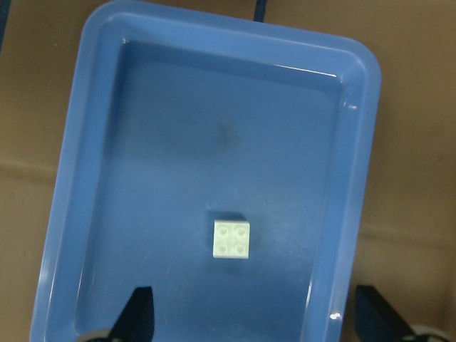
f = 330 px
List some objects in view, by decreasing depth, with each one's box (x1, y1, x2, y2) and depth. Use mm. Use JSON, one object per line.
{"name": "blue plastic tray", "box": [31, 1, 380, 342], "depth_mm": 315}
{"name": "white toy brick", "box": [213, 220, 250, 259], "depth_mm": 294}

